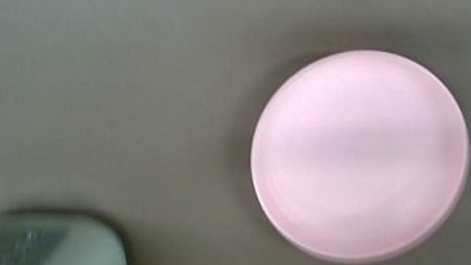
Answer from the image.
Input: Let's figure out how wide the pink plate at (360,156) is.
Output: I'd estimate 203 millimeters.
